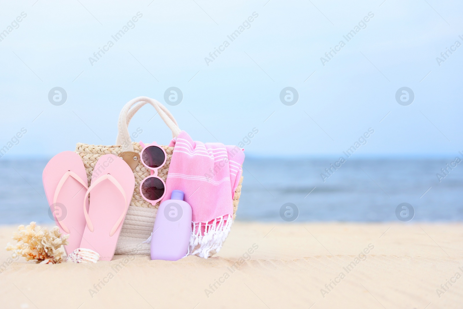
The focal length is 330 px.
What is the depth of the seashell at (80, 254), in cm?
184.0
